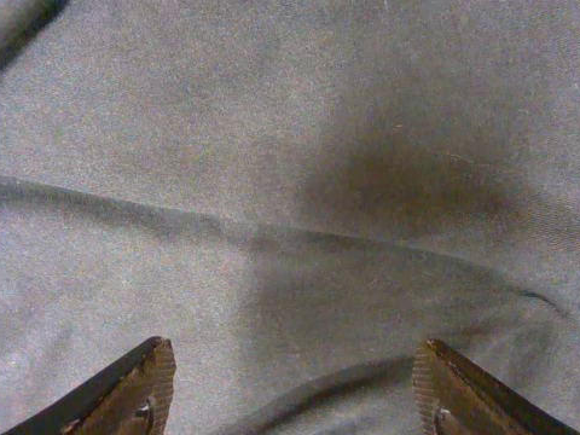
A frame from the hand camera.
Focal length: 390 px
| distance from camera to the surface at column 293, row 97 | 5 inches |
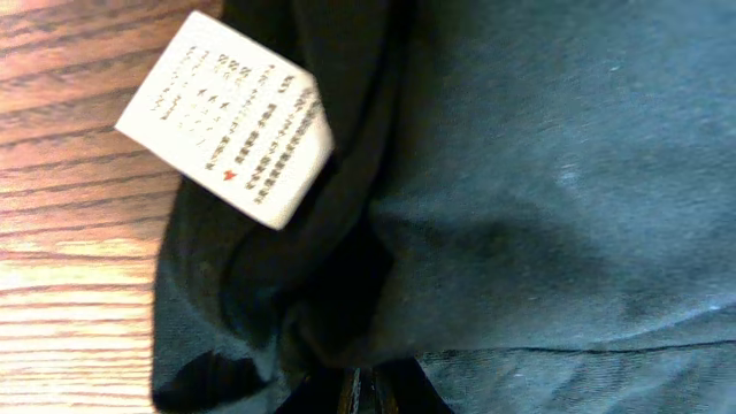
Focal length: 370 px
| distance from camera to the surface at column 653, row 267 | 4 inches |
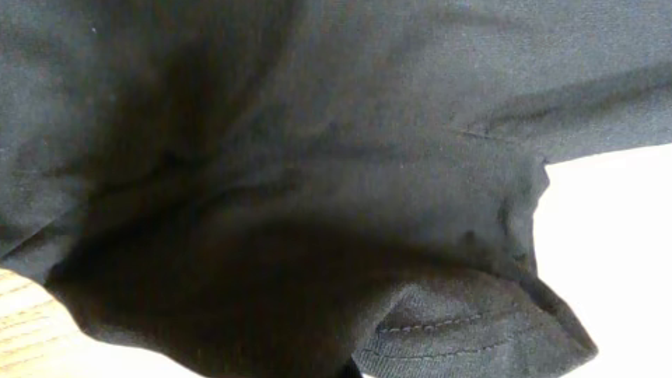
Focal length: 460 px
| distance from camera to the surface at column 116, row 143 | 5 inches |
